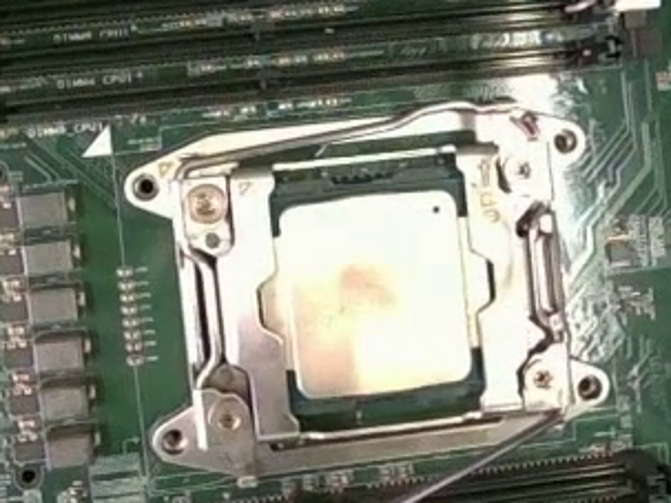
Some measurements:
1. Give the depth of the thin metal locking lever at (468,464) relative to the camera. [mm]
203 mm
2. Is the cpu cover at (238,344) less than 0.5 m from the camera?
yes
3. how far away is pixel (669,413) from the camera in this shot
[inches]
8.2 in
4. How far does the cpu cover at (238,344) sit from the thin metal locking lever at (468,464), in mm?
59 mm
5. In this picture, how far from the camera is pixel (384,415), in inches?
7.8 in
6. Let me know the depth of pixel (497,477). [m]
0.203 m
